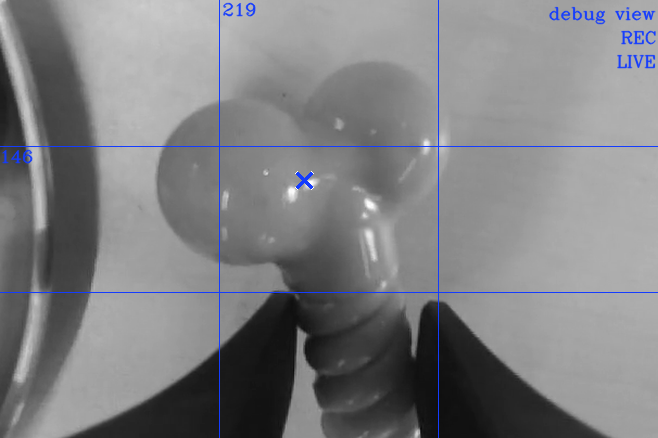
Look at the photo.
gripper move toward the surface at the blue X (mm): 9 left, 43 up, 7 back
